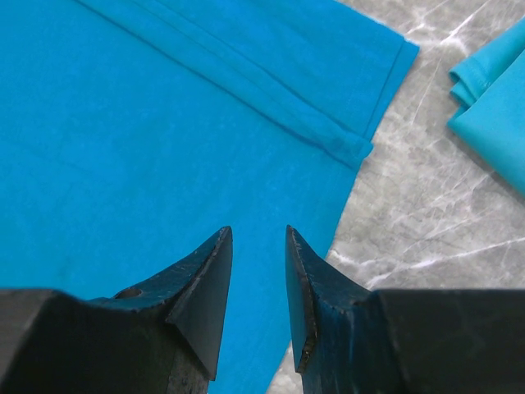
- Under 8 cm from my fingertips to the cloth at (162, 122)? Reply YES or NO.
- NO
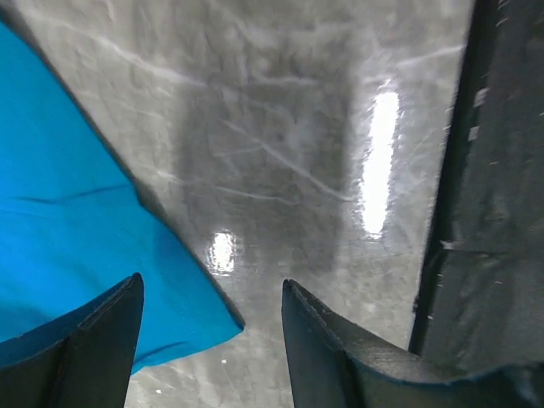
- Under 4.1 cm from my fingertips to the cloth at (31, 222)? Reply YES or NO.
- NO
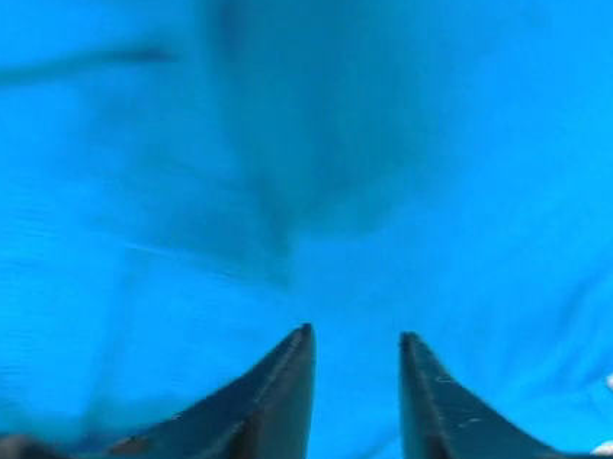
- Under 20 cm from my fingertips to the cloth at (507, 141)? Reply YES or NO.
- YES
